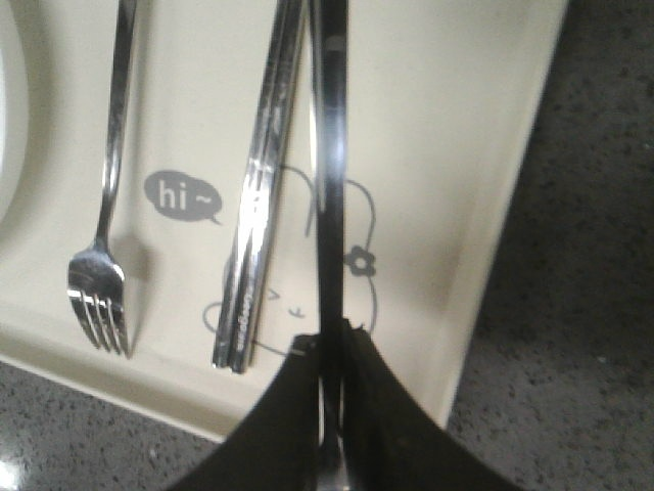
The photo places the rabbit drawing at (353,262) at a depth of 0.182 meters.
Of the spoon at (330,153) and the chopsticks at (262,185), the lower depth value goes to the spoon.
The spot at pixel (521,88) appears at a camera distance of 0.155 meters.
